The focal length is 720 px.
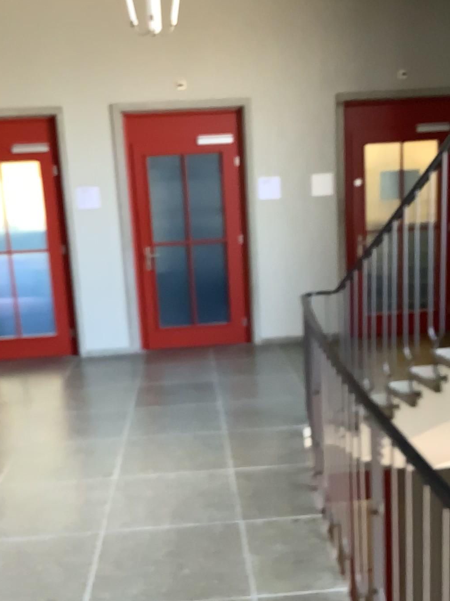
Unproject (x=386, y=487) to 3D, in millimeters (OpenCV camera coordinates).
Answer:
(500, 578, 2205)

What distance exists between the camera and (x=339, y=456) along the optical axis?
9.55 feet

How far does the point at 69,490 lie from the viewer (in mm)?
3975

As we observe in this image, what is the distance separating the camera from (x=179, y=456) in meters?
4.38

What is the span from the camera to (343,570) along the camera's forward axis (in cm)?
294

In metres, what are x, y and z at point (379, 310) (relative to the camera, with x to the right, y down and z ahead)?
(0.87, 0.06, 4.05)

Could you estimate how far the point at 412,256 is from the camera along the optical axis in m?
3.60

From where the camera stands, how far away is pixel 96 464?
171 inches

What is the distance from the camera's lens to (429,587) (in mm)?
1798

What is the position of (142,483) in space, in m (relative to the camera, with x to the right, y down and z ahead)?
(-0.46, 1.03, 4.01)

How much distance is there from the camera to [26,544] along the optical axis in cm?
339

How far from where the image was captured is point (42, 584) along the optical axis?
303 centimetres
